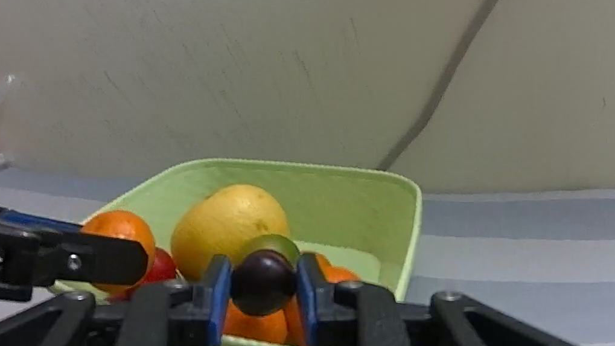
<question>Put a dot at the midpoint of the dark plum and the held orange @ (121, 223): is the held orange @ (121, 223) to the dot's right or left?</question>
<answer>left</answer>
<question>Measured horizontally, which side edge of the photo is a longer distance from the striped cloth @ (573, 272): left or right?</question>
<answer>left</answer>
<question>Suppose a robot labels objects in order along a horizontal pass, and the dark plum gets an earlier label than the held orange @ (121, 223). Did it start at the right or left?</question>
<answer>right</answer>
